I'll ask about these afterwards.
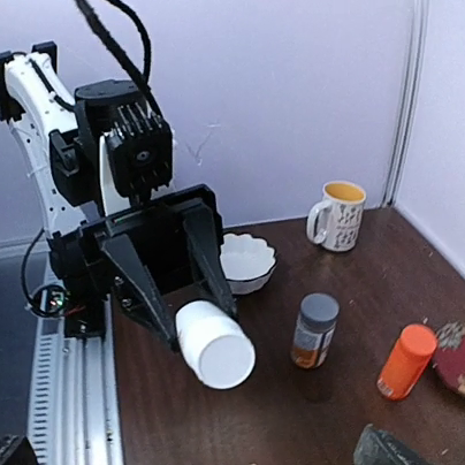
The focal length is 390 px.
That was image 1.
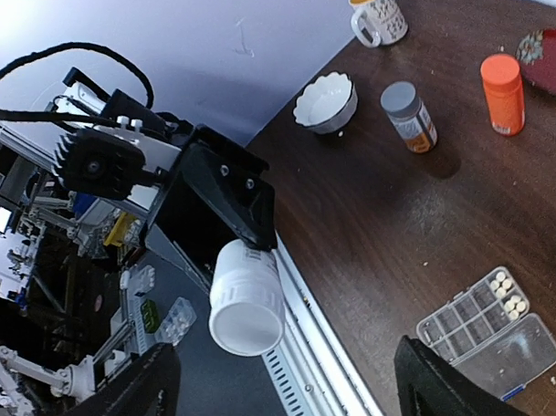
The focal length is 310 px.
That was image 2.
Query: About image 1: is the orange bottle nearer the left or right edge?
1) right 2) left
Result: 1)
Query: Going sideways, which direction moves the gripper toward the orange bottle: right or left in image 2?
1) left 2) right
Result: 2)
